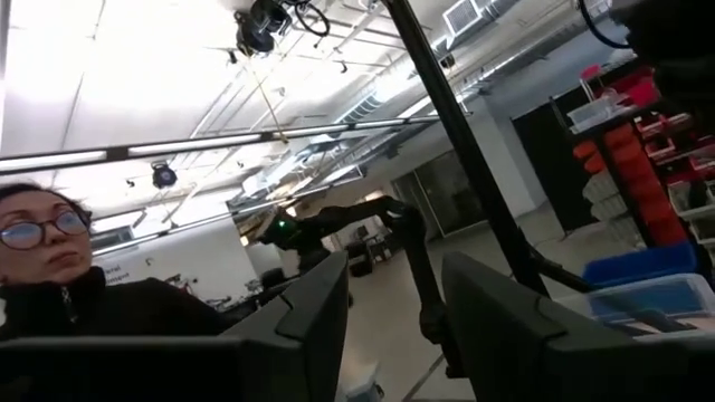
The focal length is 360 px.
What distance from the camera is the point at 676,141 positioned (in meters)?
1.881

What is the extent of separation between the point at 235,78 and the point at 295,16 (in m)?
0.917

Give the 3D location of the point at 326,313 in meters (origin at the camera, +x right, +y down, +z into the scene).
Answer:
(-0.006, 0.022, 0.072)

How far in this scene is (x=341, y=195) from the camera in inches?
227.82

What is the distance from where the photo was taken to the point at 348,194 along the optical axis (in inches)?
226.90

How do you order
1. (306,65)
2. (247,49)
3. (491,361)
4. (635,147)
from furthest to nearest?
(306,65)
(247,49)
(635,147)
(491,361)

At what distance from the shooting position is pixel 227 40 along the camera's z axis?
9.262 feet

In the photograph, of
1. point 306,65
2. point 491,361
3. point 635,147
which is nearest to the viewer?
point 491,361

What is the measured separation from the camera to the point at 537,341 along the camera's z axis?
0.057 metres

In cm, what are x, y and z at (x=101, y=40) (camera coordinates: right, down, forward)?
(-168.3, -105.8, 232.5)

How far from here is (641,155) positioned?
6.714 ft

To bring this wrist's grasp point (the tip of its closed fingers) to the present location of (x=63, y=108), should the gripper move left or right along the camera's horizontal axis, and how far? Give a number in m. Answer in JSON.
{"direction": "left", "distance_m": 2.227}

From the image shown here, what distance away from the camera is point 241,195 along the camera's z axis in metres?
5.619

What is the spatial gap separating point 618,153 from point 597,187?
0.300 m

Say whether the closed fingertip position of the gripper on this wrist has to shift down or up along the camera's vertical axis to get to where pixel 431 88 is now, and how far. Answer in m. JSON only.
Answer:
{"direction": "up", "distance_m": 0.243}

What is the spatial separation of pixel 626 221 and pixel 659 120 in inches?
27.95

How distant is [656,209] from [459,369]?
1999mm

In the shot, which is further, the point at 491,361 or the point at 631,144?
the point at 631,144

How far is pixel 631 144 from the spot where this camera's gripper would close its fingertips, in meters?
2.553

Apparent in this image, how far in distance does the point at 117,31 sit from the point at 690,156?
3.441 metres

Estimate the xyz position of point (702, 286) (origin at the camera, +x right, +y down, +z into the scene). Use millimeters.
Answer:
(489, 119, 509)

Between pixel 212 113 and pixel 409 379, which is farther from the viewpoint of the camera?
pixel 212 113

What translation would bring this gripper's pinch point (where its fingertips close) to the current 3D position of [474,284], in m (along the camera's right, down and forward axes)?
(0.015, 0.000, -0.030)

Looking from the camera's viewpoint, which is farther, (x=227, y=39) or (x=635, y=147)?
(x=227, y=39)

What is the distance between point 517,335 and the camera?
0.062m

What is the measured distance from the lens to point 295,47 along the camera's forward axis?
325.3 cm

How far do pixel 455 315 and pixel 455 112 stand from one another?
2.180 ft
